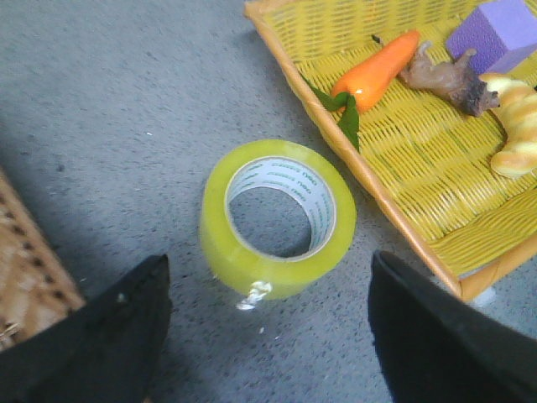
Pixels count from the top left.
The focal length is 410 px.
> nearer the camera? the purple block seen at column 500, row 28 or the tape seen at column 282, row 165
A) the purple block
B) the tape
B) the tape
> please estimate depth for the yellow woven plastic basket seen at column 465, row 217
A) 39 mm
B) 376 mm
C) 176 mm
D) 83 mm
B) 376 mm
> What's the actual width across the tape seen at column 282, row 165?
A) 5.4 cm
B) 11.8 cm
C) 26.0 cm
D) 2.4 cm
B) 11.8 cm
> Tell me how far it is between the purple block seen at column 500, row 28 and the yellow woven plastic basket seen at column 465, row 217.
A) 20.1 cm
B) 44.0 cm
A) 20.1 cm
